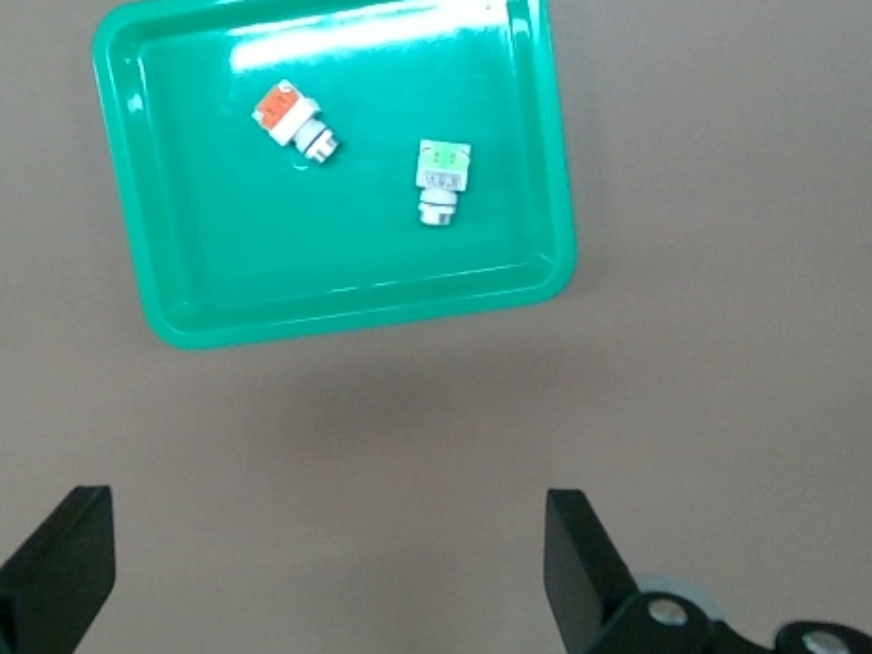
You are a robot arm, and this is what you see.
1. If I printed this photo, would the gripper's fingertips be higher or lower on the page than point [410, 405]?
lower
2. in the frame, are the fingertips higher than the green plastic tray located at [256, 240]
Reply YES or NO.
NO
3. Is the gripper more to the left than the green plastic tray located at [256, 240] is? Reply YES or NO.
NO
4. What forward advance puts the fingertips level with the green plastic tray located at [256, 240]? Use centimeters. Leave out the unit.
41.5
